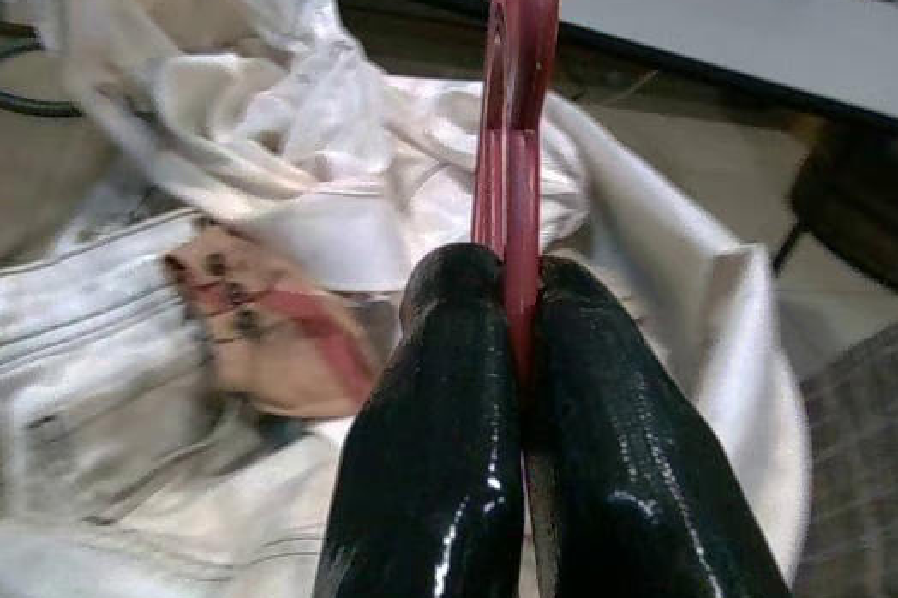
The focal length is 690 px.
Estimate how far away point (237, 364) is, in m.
0.274
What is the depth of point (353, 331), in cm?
30.2
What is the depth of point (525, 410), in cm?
7.8
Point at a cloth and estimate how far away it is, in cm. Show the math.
Position in the image: (290, 350)
Opposite edges: (220, 388), (304, 277)
Size in pixels = √((304 - 220)² + (388 - 277)²) = 139 px
Actual size ≈ 5.6 cm
Distance = focal length · actual size / size in pixels = 690 · 5.6 / 139 = 27.8 cm
